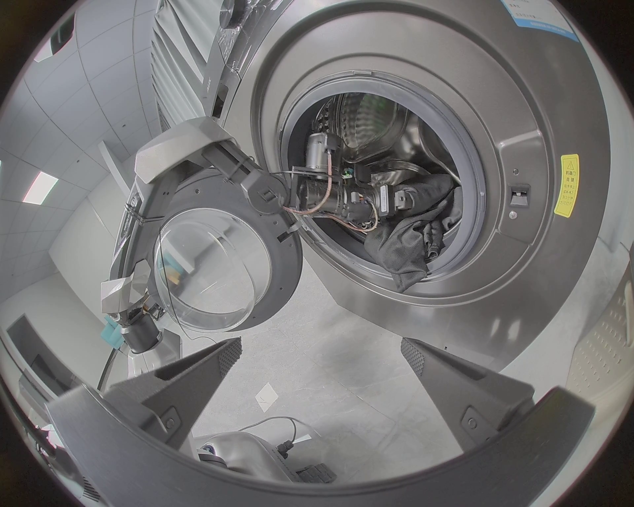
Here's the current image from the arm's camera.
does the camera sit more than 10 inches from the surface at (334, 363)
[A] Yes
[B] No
A
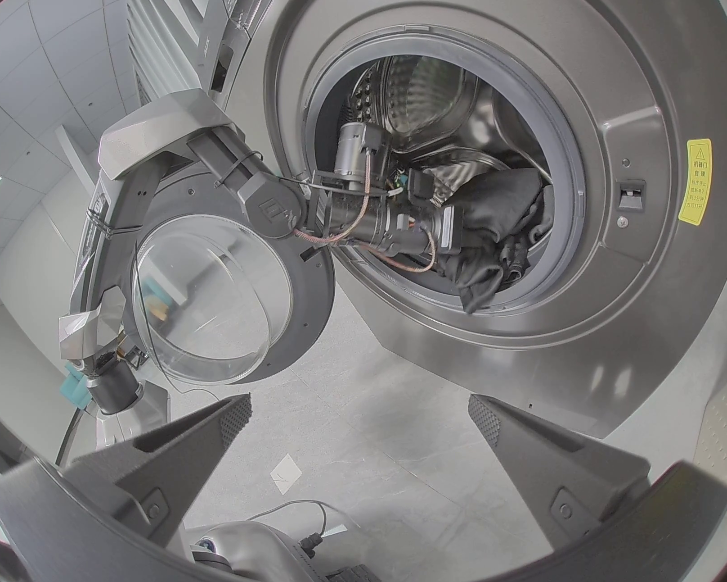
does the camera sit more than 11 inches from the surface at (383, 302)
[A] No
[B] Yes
B
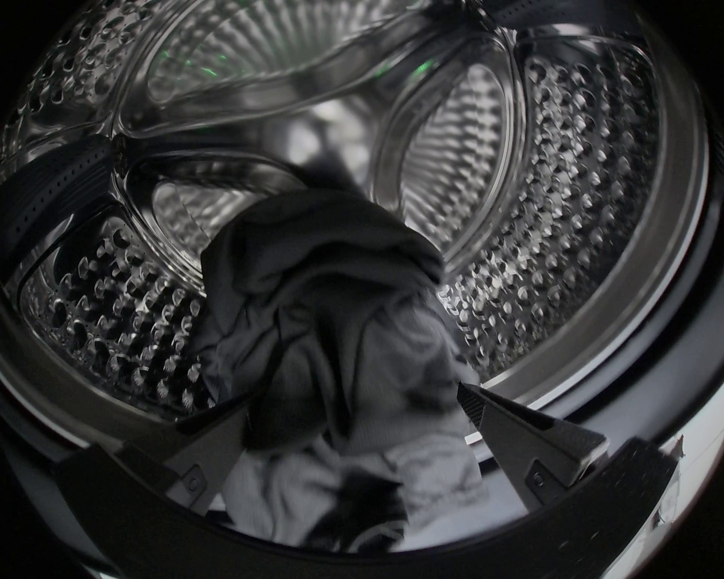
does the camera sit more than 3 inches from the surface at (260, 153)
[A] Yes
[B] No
A
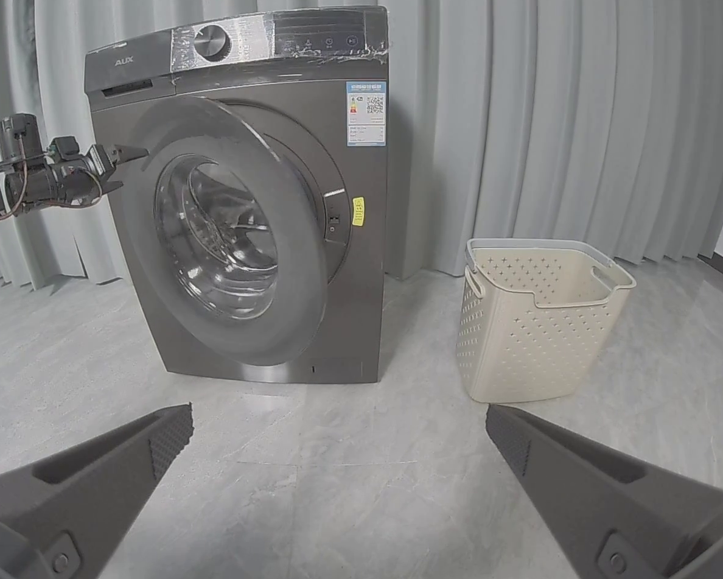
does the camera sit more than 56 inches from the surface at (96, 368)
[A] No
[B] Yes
A
